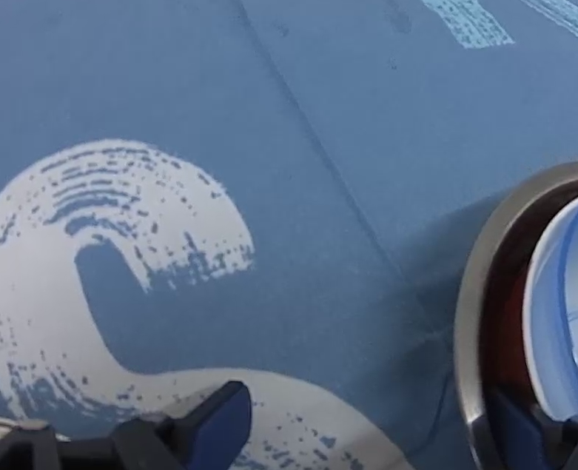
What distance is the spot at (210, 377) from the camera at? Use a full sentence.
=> The camera is separated from the spot at (210, 377) by 172 millimeters.
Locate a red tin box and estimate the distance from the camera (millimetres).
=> I'd need a view that shows the red tin box, and this one doesn't.
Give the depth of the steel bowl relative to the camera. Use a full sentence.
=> The z-distance from the camera to the steel bowl is 138 millimeters.
